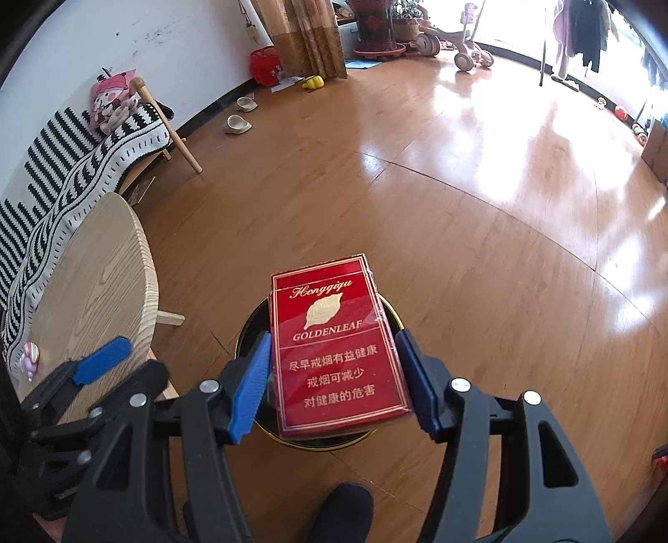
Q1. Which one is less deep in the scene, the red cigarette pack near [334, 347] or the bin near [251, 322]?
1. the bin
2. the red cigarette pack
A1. 2.

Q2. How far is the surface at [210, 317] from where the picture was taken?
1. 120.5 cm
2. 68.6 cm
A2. 2.

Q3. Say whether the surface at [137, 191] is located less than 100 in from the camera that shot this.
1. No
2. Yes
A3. 2.

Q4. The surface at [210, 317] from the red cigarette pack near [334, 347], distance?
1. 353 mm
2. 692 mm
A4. 2.

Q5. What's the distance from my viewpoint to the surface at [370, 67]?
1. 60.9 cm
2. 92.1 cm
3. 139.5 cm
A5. 3.

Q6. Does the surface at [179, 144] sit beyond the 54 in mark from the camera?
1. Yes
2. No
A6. 2.

